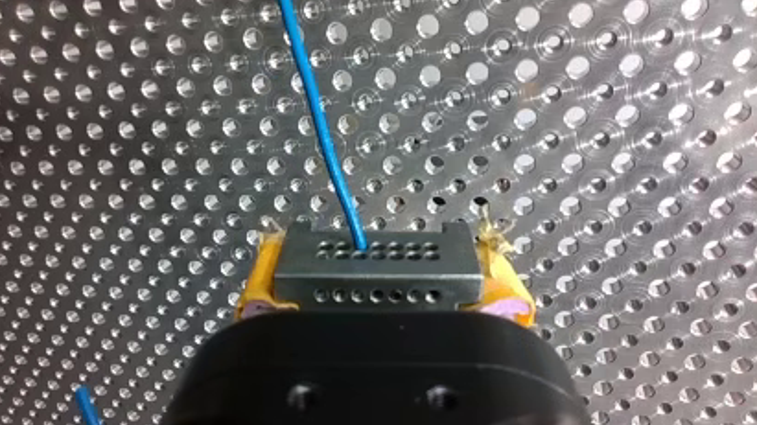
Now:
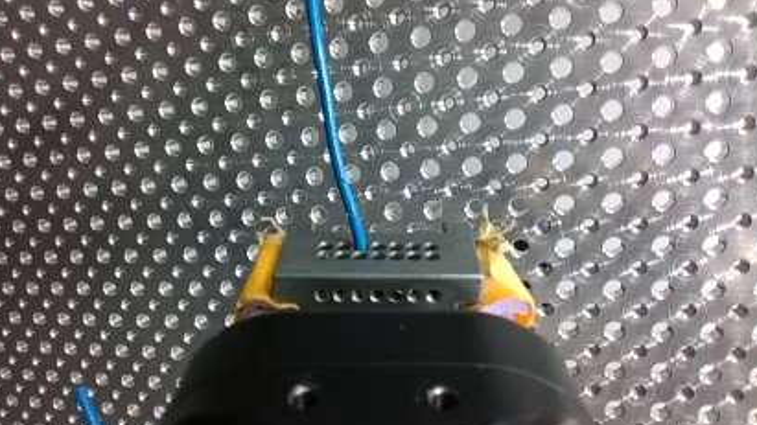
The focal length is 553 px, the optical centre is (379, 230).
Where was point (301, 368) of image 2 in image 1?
on the gripper
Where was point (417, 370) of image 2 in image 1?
on the gripper
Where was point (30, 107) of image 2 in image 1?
out of view
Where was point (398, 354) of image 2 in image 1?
on the gripper
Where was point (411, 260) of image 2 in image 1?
on the gripper
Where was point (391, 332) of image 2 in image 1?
on the gripper
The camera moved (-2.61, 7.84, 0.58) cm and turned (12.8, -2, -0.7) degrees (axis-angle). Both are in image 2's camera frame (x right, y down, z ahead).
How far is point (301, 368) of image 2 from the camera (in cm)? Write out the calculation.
Same point in image 1: it moves with the camera, so can't triangulate
Depth by eye: about 7.7 cm
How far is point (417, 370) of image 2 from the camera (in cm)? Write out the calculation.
Same point in image 1: it moves with the camera, so can't triangulate
Depth by eye: about 7.7 cm
